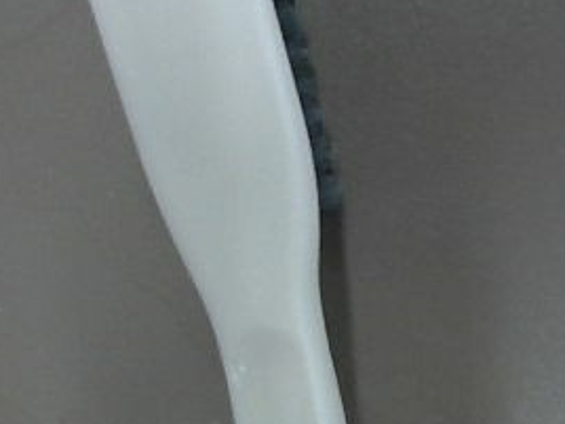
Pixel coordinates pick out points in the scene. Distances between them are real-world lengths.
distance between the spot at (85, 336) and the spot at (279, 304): 0.082 metres
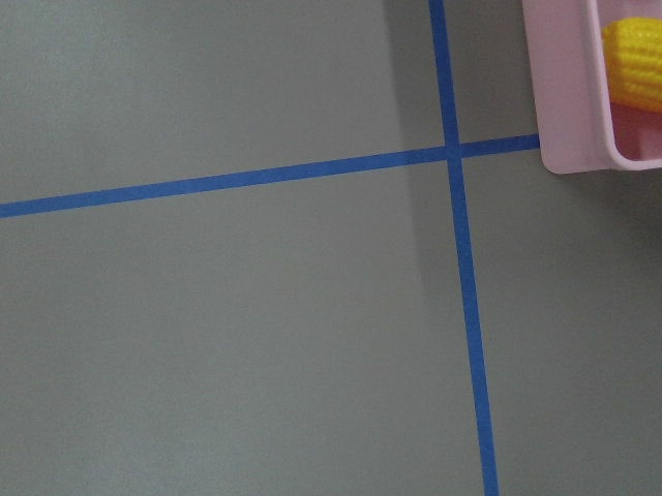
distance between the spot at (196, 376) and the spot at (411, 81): 0.258 metres
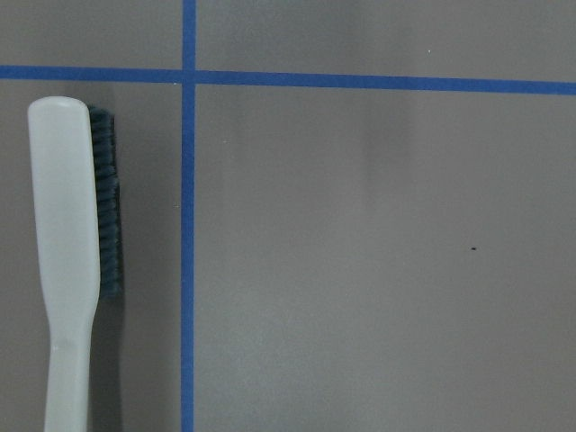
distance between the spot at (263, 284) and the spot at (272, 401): 0.098 metres
